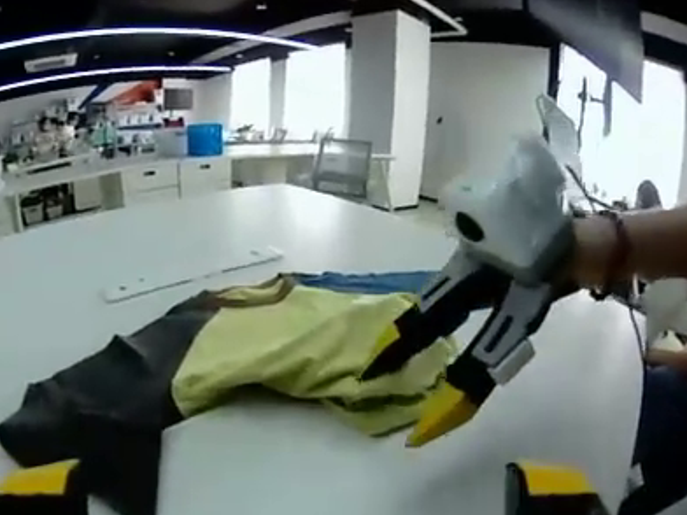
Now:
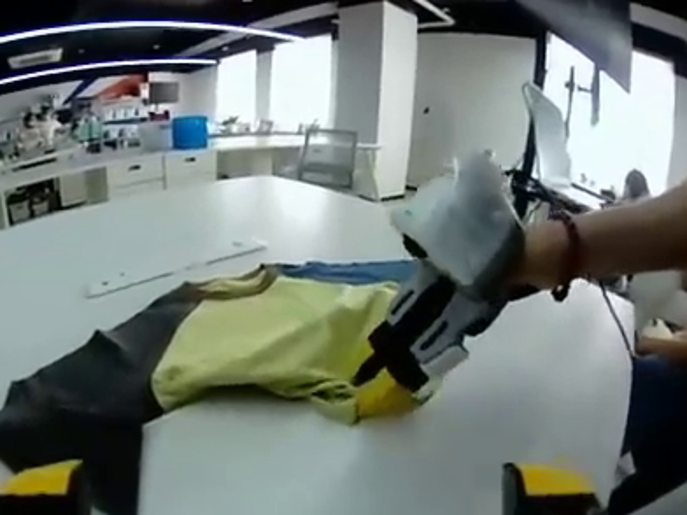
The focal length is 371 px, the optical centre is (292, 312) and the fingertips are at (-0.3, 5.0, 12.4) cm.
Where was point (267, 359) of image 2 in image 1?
[286, 368]
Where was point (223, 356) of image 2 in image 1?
[242, 363]
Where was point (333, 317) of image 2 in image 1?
[351, 327]
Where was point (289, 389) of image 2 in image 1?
[309, 397]
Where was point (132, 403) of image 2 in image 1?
[152, 409]
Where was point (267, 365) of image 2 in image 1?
[286, 373]
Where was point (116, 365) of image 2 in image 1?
[135, 370]
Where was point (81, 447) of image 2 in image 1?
[98, 451]
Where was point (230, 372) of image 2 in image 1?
[250, 379]
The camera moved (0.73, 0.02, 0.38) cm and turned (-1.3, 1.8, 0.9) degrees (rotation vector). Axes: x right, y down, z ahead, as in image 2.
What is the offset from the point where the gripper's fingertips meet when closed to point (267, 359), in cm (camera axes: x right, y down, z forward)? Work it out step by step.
Match in image 1: (286, 368)
Lens distortion: small
Corrected for the turn = (286, 368) rotated by (1.3, -1.8, -0.9) degrees = (275, 360)
Disparity in x = 275 - 267 = 8 px, too small to triangulate
Depth by eye ≈ 30.1 cm
Right of the camera = (x - centre x) · depth / focal length = (267 - 292) · 30.1 / 371 = -2.0 cm
Down from the camera = (y - centre y) · depth / focal length = (359 - 312) · 30.1 / 371 = 3.8 cm
From the fingertips = (right, down, depth) - fingertips = (-2.0, 3.8, 30.1) - (-0.3, 5.0, 12.4) = (-1.7, -1.2, 17.7) cm
Between the fingers? no
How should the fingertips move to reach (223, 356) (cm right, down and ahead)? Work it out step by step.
Match in image 1: (242, 363)
Lens distortion: small
Corrected for the turn = (242, 363) rotated by (1.3, -1.8, -0.9) degrees = (231, 356)
Disparity in x = 231 - 223 = 8 px, too small to triangulate
Depth by eye ≈ 31.7 cm
Right of the camera = (x - centre x) · depth / focal length = (223 - 292) · 31.7 / 371 = -5.9 cm
Down from the camera = (y - centre y) · depth / focal length = (356 - 312) · 31.7 / 371 = 3.8 cm
From the fingertips = (right, down, depth) - fingertips = (-5.9, 3.8, 31.7) - (-0.3, 5.0, 12.4) = (-5.6, -1.2, 19.3) cm
Between the fingers? no
